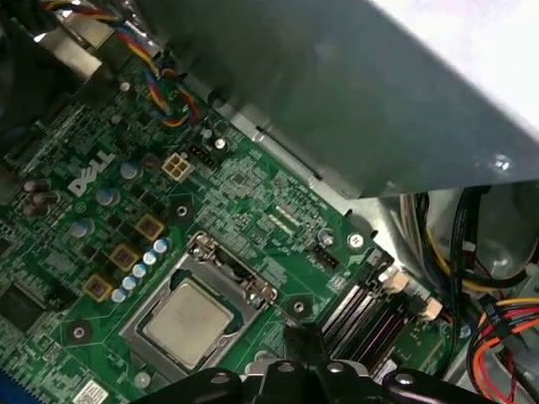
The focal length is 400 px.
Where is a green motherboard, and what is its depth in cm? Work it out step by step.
Position in the image: (119, 186)
Edge pixels: (35, 398), (250, 139)
Span in pixels = √((250 − 35)² + (398 − 139)²) = 337 px
Actual span ≈ 16.2 cm
Distance = focal length × actual span / span in pixels = 400 × 16.2 / 337 = 19.2 cm
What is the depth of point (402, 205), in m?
0.200
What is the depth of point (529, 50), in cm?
6.5
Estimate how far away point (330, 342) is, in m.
0.196
